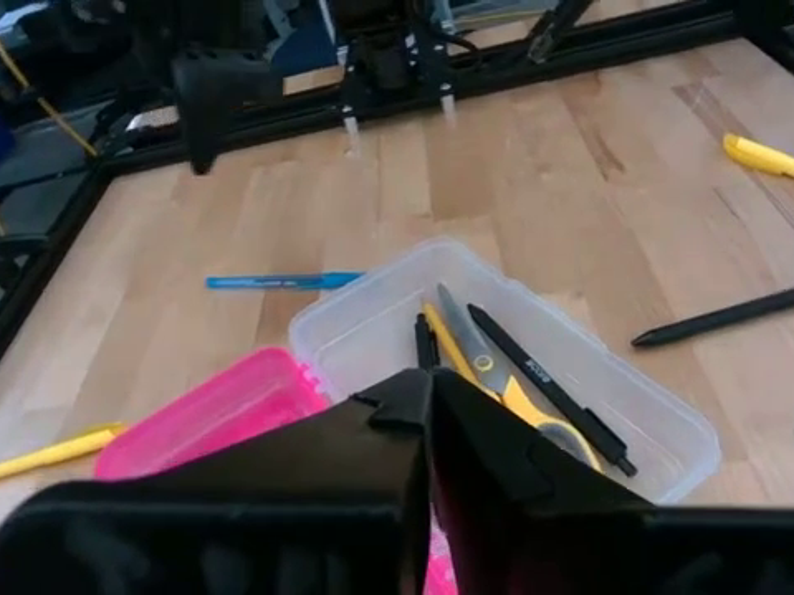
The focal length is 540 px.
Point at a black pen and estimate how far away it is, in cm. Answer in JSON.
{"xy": [599, 435], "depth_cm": 27.1}
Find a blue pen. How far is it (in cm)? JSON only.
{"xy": [250, 281], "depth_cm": 44.2}
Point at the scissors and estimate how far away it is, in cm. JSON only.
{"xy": [470, 356], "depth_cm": 32.6}
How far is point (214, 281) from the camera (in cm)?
45.4
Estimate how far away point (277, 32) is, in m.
2.060
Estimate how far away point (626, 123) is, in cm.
47.5
